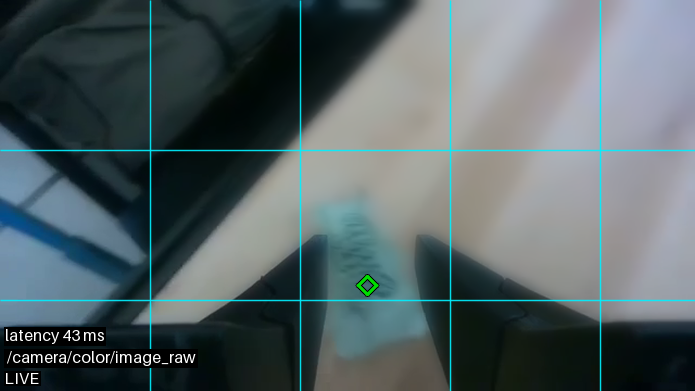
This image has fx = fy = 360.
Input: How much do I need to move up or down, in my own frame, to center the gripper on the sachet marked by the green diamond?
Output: 0.016 meters down
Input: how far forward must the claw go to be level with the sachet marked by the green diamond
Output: 0.007 meters
